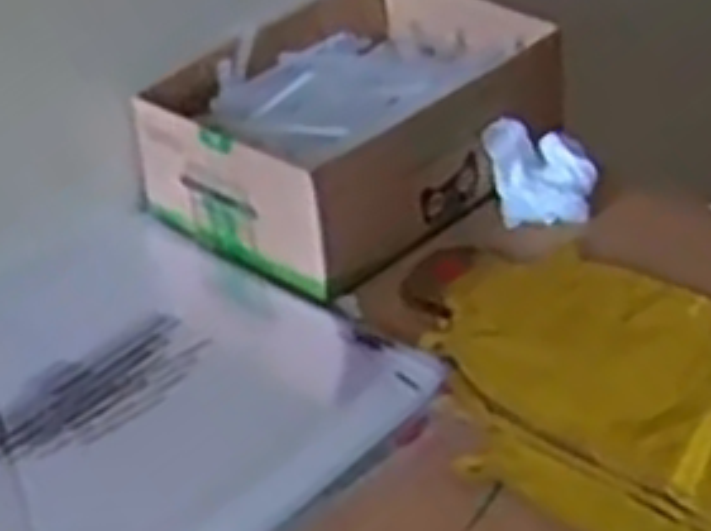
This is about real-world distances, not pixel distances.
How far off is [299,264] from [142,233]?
0.107 meters

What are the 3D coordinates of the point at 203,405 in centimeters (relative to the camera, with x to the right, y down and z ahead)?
(-6.5, 6.0, 66.4)

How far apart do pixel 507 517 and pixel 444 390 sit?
8.2cm

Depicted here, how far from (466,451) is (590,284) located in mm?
123

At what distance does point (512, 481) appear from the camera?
60.5 cm

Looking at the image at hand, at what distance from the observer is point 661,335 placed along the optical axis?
67.6 centimetres

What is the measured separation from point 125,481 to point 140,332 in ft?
0.303

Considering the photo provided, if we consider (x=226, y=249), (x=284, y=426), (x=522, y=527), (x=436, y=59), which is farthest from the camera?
(x=436, y=59)

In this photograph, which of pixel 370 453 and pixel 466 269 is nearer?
pixel 370 453

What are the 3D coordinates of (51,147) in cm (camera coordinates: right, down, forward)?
(-17.7, -6.9, 89.9)

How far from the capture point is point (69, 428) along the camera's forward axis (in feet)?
2.135

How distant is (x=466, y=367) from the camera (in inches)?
26.23

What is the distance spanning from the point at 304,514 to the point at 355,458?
0.121ft

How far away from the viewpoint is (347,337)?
69.6cm

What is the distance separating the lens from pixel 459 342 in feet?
2.219

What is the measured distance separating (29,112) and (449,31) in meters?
0.250

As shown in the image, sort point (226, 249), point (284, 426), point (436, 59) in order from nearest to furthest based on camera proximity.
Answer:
point (284, 426) → point (226, 249) → point (436, 59)

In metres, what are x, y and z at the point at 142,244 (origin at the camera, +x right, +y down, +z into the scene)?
(-0.106, -0.011, 0.774)

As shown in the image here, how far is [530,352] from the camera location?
0.673 meters

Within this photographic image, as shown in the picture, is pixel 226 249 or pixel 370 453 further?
pixel 226 249

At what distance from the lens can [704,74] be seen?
4.690 feet

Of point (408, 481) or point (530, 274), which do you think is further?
point (530, 274)

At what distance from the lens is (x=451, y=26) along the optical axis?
833 mm
